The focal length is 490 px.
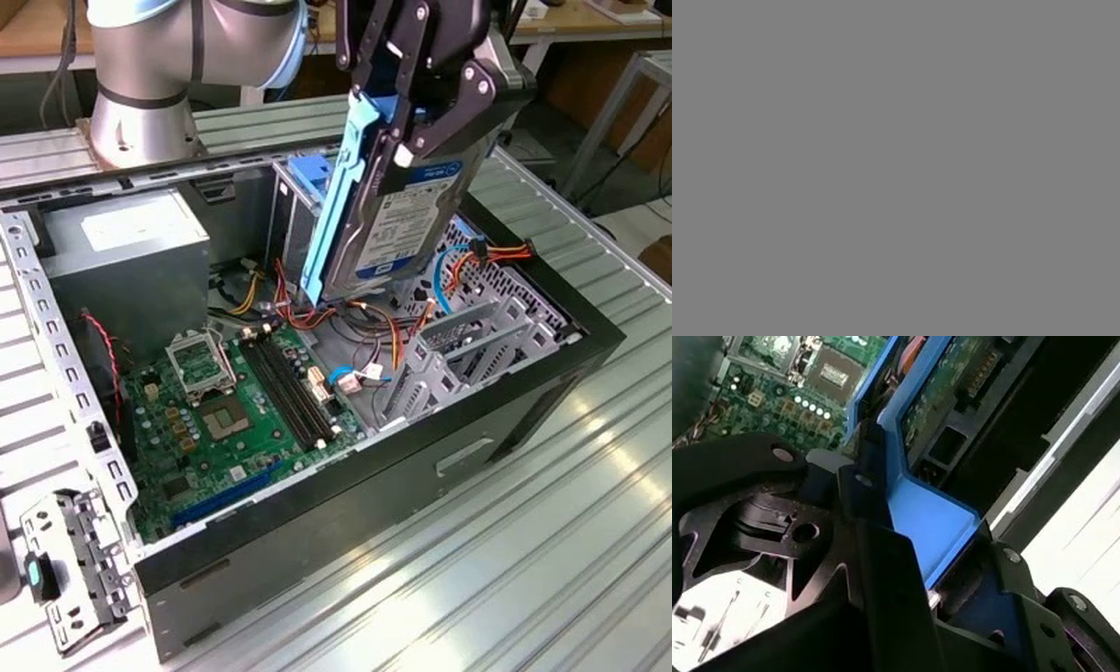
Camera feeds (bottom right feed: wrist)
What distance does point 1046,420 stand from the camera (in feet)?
0.420

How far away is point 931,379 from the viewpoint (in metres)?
0.152

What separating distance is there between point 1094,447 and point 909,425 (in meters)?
0.175

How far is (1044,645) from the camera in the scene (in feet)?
0.305

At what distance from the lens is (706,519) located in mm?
90

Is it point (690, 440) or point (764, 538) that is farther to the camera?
point (690, 440)

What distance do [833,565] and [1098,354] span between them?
8.1cm

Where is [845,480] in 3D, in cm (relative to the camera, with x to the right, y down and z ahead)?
(-1.2, -0.6, 11.5)

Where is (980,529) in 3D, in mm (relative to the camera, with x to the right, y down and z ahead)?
(23, 7, 136)

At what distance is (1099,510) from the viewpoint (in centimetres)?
50.5

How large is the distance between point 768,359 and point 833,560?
14.34 inches

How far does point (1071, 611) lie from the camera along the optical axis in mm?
120

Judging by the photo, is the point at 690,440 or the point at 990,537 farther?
the point at 690,440

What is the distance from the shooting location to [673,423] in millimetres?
381

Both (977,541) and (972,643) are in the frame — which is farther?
(977,541)

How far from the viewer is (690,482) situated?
0.285ft

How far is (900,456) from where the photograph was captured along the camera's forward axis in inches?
5.36

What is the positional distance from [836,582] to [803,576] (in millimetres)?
18

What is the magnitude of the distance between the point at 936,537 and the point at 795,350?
0.330 metres

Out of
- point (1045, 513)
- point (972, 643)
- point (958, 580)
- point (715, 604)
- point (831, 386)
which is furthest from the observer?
point (715, 604)

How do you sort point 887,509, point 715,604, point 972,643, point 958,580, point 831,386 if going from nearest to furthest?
point 972,643
point 887,509
point 958,580
point 831,386
point 715,604

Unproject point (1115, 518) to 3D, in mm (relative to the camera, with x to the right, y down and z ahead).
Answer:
(226, 15, 508)
